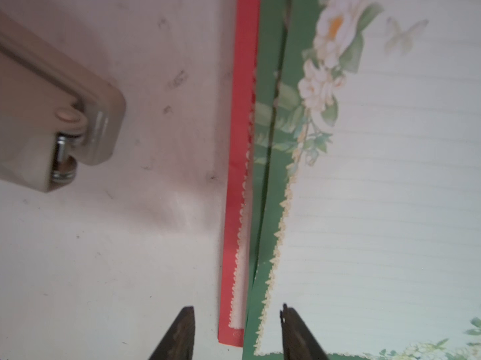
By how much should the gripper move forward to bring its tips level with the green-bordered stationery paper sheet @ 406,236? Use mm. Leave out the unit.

24

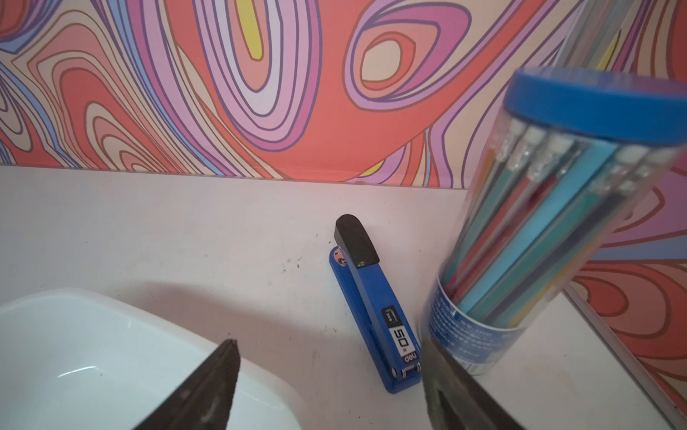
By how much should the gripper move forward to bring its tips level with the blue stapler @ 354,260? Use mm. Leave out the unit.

129

